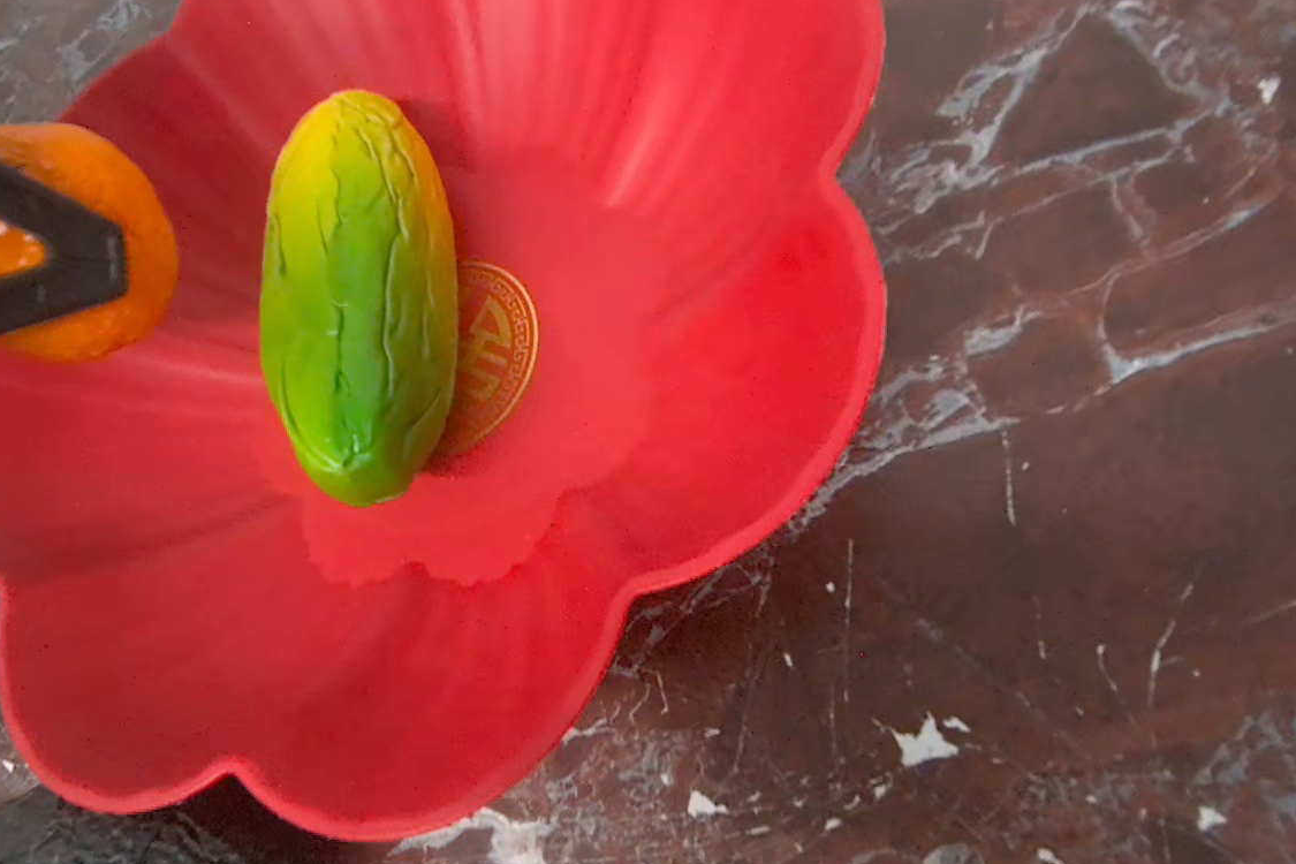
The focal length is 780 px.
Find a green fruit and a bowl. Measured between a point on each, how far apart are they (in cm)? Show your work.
Green fruit: pixel (360, 237), depth ~ 19.2 cm
Bowl: pixel (620, 40), depth ~ 21.7 cm
Offset across the image ~ 8.8 cm
Depth offset = 21.7 - 19.2 = 2.5 cm
Straight-line distance = sqrt(offset across the image**2 + depth offset**2) = sqrt(8.8**2 + 2.5**2) = 9.1 cm
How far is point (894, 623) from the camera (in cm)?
17.6
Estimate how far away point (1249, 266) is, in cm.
17.5
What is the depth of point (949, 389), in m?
0.19
